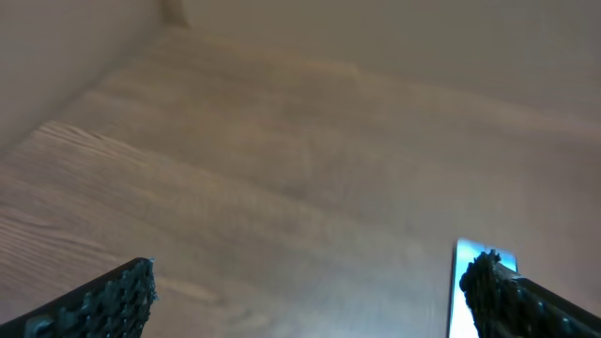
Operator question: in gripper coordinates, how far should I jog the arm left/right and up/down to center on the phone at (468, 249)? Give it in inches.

Right by 8.8 inches / down by 8.0 inches

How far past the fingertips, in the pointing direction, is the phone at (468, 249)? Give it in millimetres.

Around 249 millimetres

